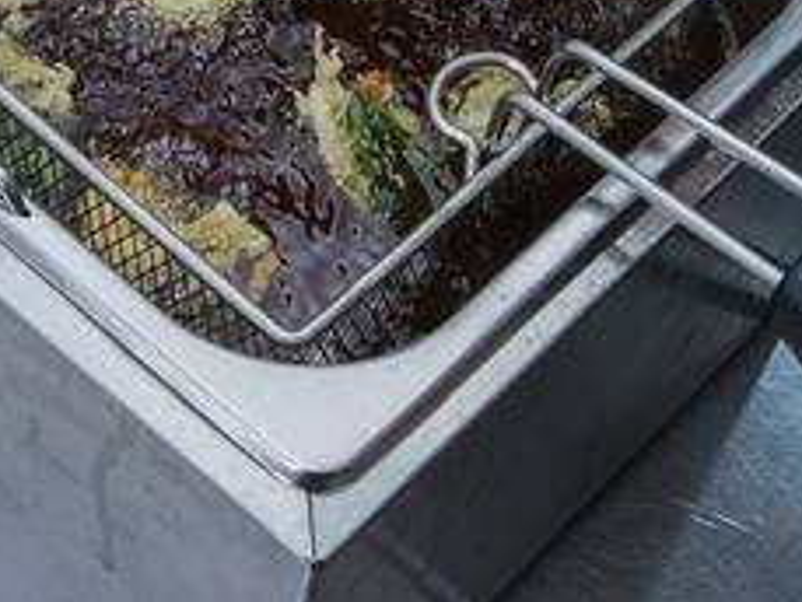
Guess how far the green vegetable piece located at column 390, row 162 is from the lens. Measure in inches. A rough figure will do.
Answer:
39 in
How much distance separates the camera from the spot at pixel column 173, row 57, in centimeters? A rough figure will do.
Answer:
101 cm
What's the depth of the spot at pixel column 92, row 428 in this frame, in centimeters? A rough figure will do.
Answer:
91 cm
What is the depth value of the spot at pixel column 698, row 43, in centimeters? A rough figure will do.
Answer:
103 cm
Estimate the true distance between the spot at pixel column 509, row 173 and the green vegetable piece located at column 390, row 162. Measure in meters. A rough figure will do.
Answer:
0.04 m
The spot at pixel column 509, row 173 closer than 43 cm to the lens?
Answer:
no
